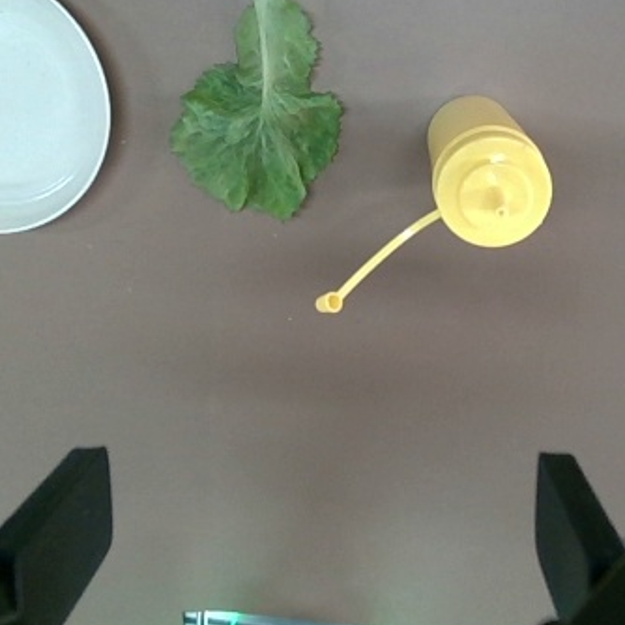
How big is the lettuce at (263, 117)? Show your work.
Physical size ~ 14.2 cm
Endpoints: (214, 197), (314, 37)
Apparent size = sqrt((314 - 214)**2 + (197 - 37)**2) = 189 px
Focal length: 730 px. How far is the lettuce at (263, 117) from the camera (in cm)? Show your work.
Depth = focal length * physical size / apparent size = 730 * 14.2 / 189 = 54.8 cm
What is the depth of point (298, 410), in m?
0.606
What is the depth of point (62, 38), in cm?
52.3
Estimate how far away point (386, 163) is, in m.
0.549
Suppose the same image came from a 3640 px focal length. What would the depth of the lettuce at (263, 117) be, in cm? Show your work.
Depth = focal length * physical size / apparent size = 3640 * 14.2 / 189 = 273.5 cm
